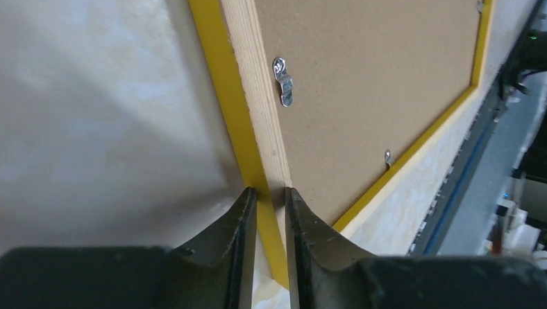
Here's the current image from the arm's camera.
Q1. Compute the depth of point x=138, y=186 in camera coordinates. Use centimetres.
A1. 11.5 centimetres.

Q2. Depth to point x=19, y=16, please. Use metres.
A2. 0.080 metres.

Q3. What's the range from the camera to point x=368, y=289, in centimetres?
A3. 4.4 centimetres.

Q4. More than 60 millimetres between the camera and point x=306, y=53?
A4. Yes.

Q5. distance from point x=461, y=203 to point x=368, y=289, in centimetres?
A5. 55.7 centimetres.

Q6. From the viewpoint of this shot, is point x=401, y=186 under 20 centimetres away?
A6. No.

